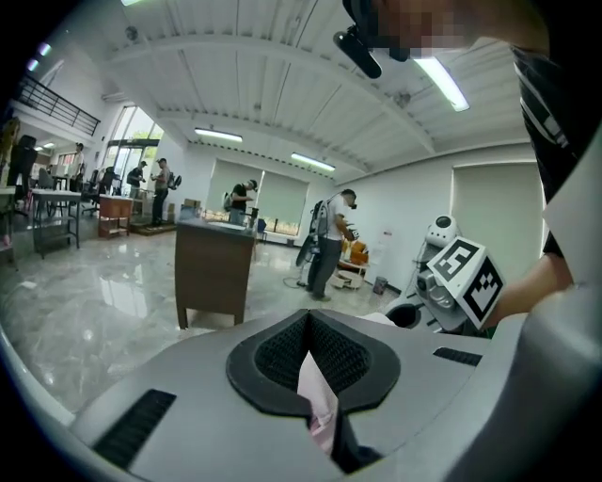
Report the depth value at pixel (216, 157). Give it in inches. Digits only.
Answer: 158.2
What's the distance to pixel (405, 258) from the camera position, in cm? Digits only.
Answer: 250.4
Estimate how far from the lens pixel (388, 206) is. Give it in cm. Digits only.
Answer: 307.2
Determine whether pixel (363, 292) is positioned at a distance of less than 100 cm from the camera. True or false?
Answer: false
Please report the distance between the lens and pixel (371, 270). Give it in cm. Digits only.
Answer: 291.2
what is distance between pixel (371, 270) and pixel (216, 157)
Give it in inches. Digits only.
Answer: 228.2
